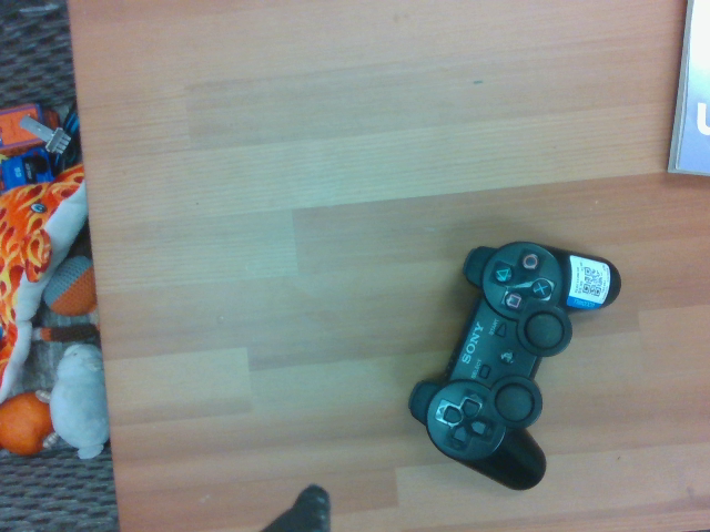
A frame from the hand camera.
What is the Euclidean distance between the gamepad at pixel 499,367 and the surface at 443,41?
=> Around 19.1 centimeters.
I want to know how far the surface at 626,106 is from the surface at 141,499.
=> Around 36.8 centimeters.
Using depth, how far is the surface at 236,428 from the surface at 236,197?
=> Around 13.7 centimeters.
